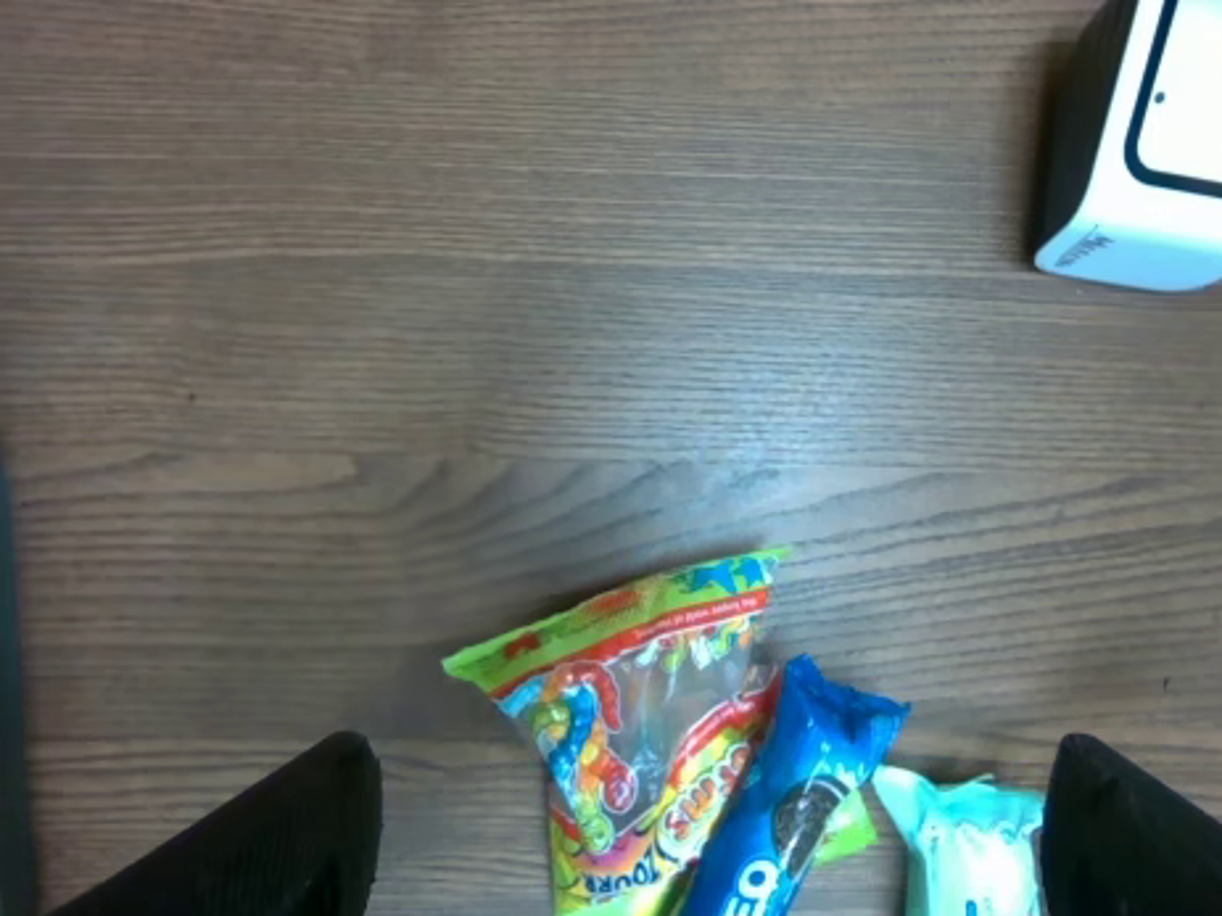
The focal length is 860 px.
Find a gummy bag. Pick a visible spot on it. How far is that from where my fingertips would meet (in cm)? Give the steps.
Where the fingertips would meet: at (692, 781), depth ≈ 9.5 cm
Gummy bag: at (634, 685), depth ≈ 32.9 cm
Forward = object depth − fingertip depth = 32.9 − 9.5 = 23.4 cm
Right of the fingertips ≈ -2.5 cm
Down from the fingertips ≈ 4.6 cm
Distance = √(forward² + right² + down²) = √(23.4² + (-2.5)² + 4.6²) = 24.0 cm
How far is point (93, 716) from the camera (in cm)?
35.9
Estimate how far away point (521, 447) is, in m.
0.382
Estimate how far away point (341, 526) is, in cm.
37.3
